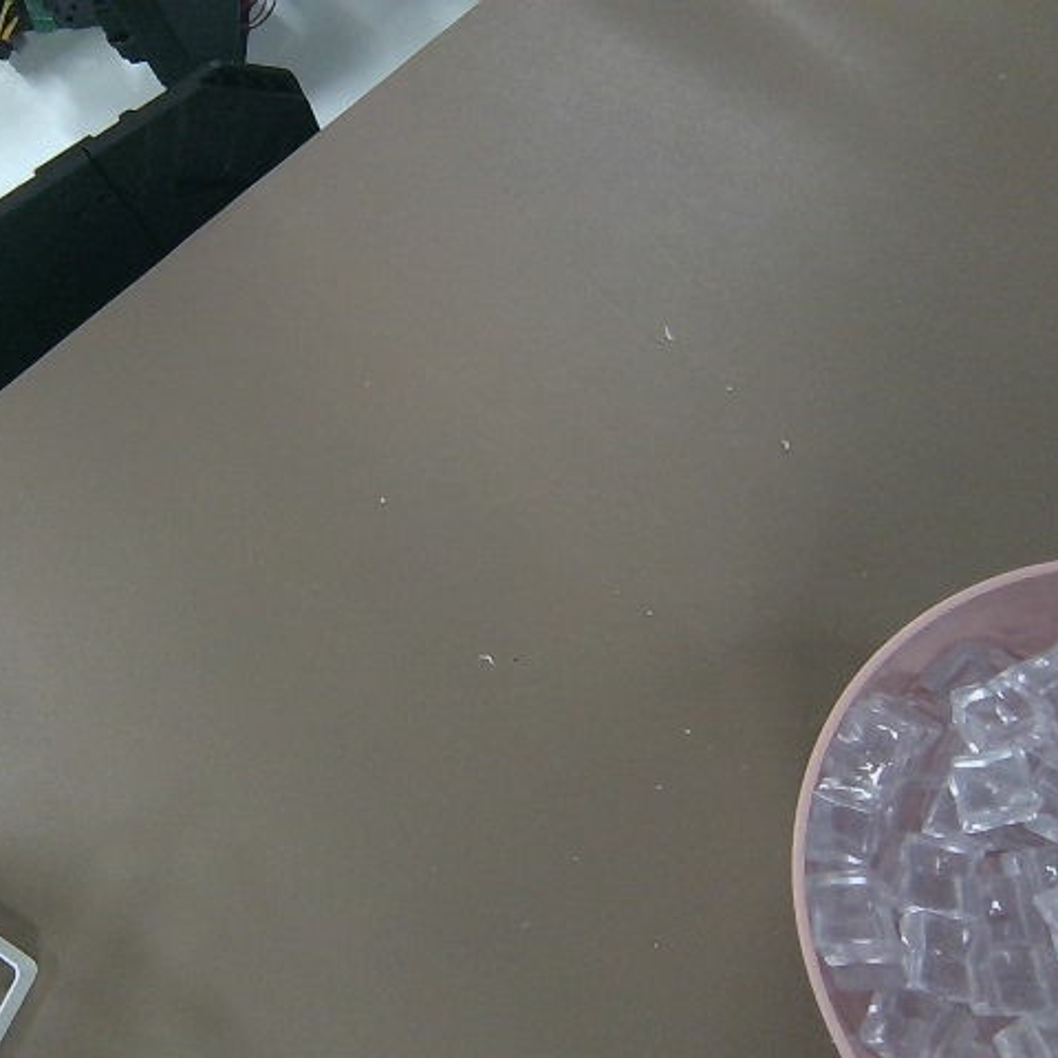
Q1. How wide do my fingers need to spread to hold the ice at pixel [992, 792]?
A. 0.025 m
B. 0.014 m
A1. A. 0.025 m

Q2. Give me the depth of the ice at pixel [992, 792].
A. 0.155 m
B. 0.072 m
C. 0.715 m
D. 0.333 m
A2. D. 0.333 m

